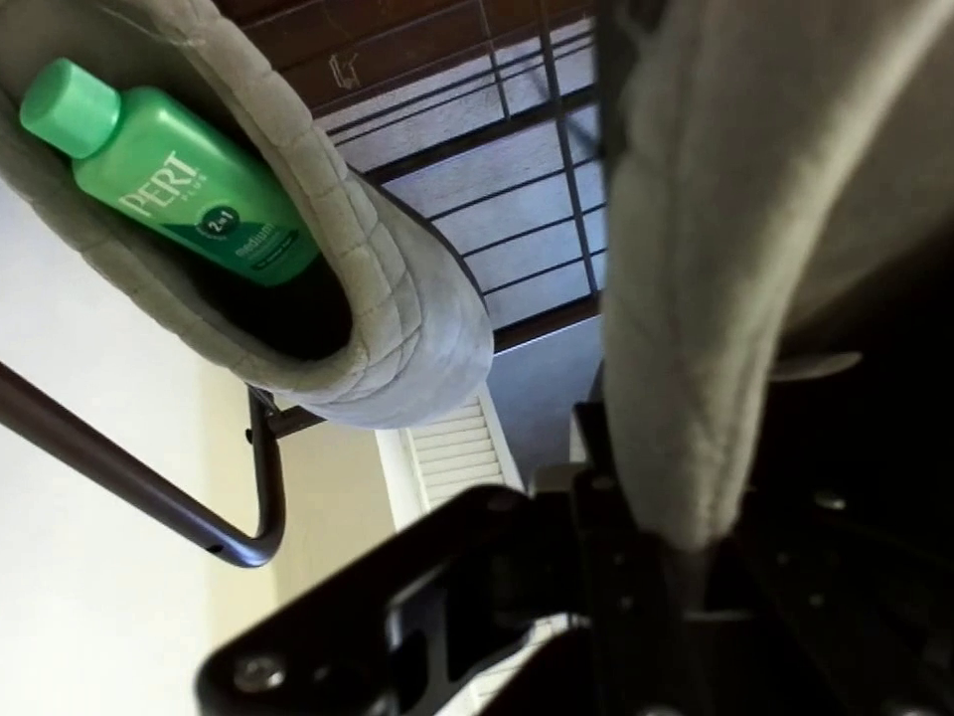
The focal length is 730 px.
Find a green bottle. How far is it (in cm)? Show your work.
Pixel: (190, 185)
Edge pixels: (142, 224), (204, 120)
Apparent size = sqrt((204 - 142)^2 + (224 - 120)^2) = 121 px
True size: about 3.9 cm
Distance from the camera = focal length * true size / apparent size = 730 * 3.9 / 121 = 23.5 cm
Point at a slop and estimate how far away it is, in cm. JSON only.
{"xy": [690, 250], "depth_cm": 9.7}
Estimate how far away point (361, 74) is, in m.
0.604
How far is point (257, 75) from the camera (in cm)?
21.5
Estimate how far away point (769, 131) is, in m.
0.089
